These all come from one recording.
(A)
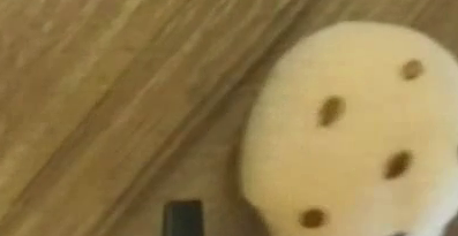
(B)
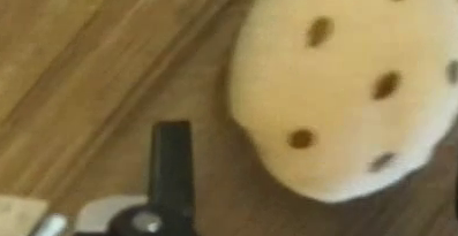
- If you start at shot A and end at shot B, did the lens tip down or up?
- Down.
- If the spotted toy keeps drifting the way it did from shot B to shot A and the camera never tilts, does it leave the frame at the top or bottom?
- Bottom.
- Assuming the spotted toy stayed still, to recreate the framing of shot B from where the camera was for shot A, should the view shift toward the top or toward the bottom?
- Toward the bottom.
